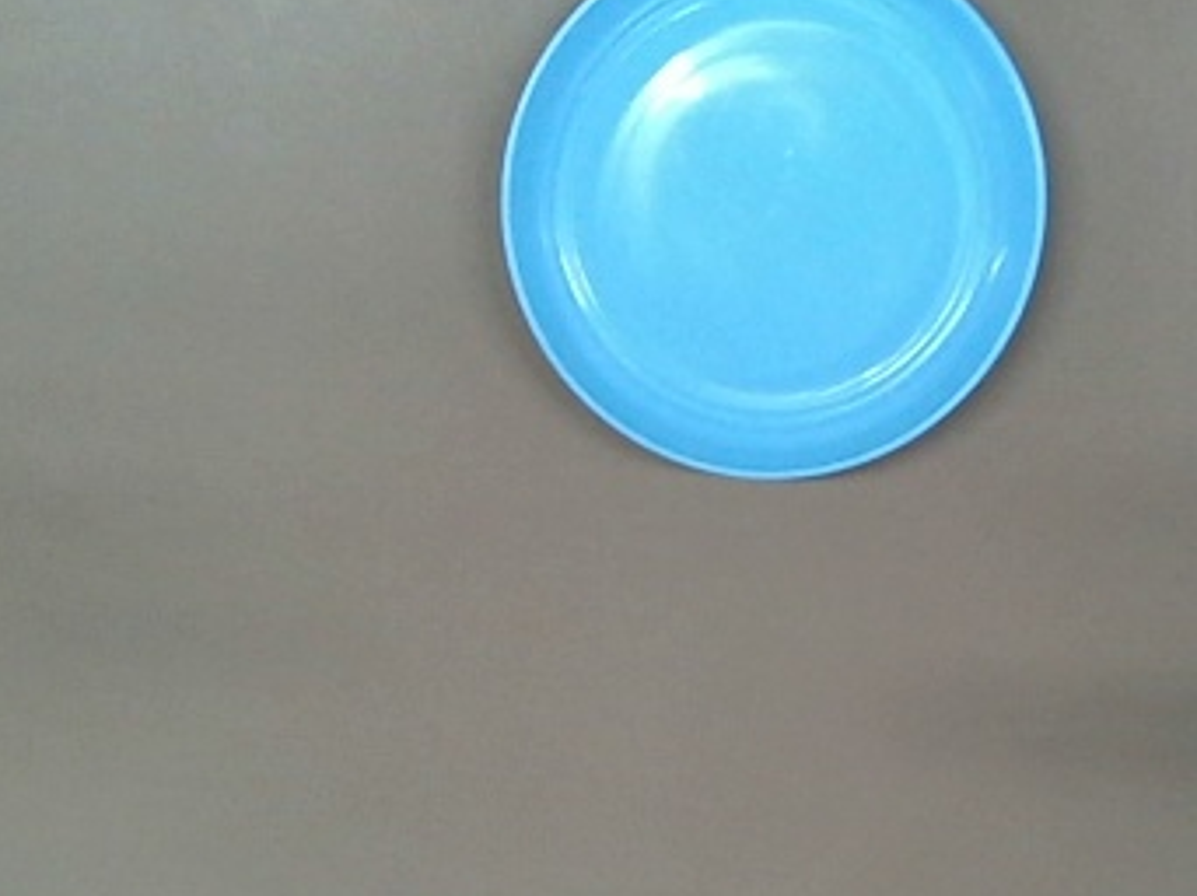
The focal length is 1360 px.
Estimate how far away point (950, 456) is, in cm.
52.5
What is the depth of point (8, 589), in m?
0.581
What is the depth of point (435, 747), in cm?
58.2
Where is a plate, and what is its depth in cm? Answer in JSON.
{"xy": [782, 194], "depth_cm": 50.8}
